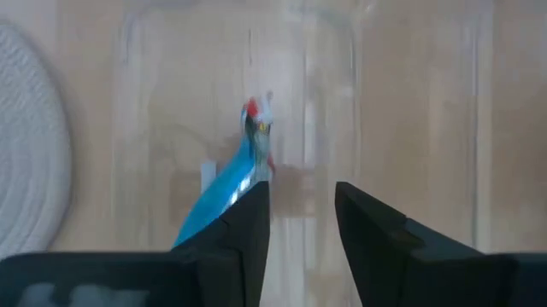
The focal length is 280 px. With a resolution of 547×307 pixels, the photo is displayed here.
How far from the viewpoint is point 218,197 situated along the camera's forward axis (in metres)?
0.137

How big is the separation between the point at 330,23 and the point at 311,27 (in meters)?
0.013

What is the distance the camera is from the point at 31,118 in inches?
6.03

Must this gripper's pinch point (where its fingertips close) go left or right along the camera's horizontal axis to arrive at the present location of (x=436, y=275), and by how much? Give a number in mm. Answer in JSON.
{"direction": "right", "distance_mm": 19}

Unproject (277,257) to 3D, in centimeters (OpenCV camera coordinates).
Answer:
(0.3, 6.6, 17.1)

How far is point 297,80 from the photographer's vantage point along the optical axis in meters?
0.175

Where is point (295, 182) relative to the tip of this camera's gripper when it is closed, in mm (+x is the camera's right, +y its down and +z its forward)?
(4, 0, 64)

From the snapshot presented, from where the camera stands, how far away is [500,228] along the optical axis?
0.622ft

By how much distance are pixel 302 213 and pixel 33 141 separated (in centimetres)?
15.9

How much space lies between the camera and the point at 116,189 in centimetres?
16.1

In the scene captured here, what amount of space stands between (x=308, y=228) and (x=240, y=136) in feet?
0.235

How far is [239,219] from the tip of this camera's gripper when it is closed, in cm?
4.2

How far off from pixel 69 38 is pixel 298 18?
13.8cm

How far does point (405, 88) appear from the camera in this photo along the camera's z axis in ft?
0.603

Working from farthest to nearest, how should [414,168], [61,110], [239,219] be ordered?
[414,168] > [61,110] > [239,219]

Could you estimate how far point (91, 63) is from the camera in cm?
16.1

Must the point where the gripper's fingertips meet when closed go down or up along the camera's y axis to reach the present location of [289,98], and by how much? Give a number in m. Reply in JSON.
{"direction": "up", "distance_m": 0.052}

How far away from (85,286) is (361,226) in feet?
0.221

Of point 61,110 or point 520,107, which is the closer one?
point 61,110

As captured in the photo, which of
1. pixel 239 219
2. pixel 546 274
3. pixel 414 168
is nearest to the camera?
pixel 546 274

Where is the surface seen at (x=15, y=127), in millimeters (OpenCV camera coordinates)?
(-142, -14, 152)

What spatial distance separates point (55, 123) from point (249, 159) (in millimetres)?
114

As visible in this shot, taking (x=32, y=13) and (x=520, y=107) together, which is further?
(x=520, y=107)

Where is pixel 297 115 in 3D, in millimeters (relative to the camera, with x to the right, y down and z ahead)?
(16, -23, 175)

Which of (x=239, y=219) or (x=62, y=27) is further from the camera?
(x=62, y=27)

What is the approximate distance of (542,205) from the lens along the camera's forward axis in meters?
0.194

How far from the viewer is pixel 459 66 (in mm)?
189
